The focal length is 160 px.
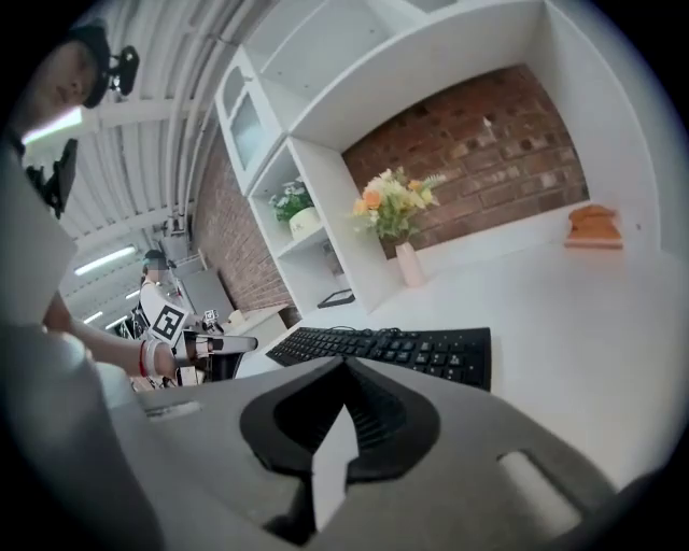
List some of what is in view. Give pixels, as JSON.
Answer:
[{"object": "person", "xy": [150, 285]}]

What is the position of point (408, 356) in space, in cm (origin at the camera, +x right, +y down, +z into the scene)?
(7.4, 9.8, 17.9)

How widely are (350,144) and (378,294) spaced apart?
51.3cm

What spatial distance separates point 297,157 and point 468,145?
508 millimetres

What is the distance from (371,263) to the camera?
461 mm

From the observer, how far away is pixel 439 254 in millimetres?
454

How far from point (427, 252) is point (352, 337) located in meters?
0.359

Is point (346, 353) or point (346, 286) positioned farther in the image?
point (346, 286)

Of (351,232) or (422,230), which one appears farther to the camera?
(422,230)

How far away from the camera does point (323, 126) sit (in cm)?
33.9

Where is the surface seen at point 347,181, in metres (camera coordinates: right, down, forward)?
(0.001, -0.304, 0.479)

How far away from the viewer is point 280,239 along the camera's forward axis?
21.69 inches

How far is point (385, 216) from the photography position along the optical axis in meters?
0.333

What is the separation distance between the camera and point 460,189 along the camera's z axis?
0.421 meters

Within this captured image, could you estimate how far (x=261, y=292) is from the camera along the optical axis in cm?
142.3

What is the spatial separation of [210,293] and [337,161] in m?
2.409

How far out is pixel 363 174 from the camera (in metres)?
0.562
